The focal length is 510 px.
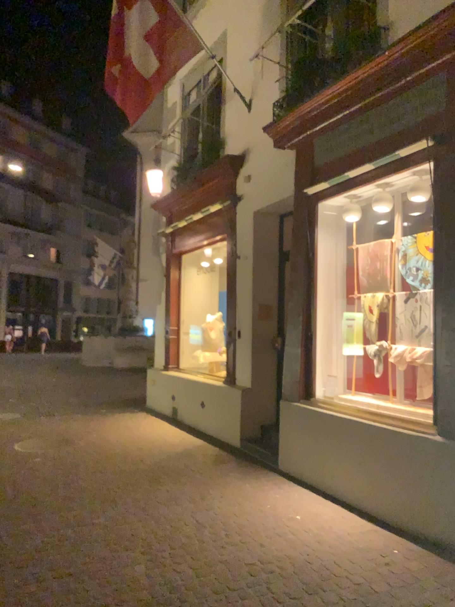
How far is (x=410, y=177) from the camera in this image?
4.15 m

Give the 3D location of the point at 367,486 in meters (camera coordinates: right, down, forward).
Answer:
(1.10, 1.48, 3.99)

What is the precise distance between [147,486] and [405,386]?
2.42 meters

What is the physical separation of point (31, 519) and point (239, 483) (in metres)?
1.76

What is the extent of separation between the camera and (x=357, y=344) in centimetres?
485

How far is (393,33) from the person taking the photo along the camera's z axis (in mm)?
4332

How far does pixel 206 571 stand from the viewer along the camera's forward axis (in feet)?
10.1

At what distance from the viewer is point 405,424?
3.82 m

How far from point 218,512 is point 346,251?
265 centimetres

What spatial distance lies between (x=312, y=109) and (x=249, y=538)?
3.85m

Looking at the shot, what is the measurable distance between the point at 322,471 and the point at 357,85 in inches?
133

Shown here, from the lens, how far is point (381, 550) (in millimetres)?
3336

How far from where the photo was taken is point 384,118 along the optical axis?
4270 mm

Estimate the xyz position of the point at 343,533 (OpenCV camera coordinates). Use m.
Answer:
(0.82, 1.67, 3.59)

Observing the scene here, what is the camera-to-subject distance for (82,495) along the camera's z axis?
437cm

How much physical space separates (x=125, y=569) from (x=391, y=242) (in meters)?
3.25

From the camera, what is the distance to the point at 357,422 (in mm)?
4125

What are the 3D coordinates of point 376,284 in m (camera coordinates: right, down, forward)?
(1.36, -0.11, 4.62)
